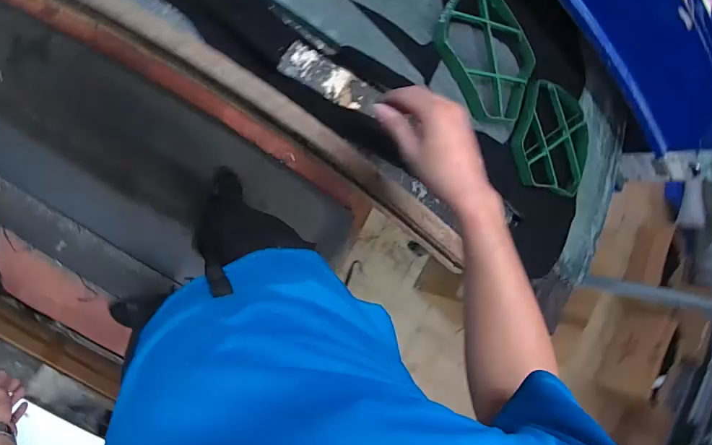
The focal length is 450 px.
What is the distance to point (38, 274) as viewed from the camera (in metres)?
1.111

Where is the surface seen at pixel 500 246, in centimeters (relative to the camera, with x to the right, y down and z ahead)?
(14.6, 2.1, 42.7)

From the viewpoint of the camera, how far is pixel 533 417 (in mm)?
306

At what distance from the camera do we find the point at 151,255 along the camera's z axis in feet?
4.112

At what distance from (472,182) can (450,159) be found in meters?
0.031

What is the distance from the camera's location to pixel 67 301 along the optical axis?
45.26 inches

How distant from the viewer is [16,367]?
95.4 centimetres

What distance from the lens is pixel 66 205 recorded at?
1.144m

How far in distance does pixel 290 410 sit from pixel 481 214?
274mm

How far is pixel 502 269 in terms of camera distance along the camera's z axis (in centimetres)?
41.9

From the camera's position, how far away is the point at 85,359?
112.9cm

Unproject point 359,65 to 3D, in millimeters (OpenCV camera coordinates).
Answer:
(14, -213, 590)

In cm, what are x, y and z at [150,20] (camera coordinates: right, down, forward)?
(-22.5, -24.5, 44.4)

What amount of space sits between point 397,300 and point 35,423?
1.436 metres

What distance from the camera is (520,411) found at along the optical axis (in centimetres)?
32.1
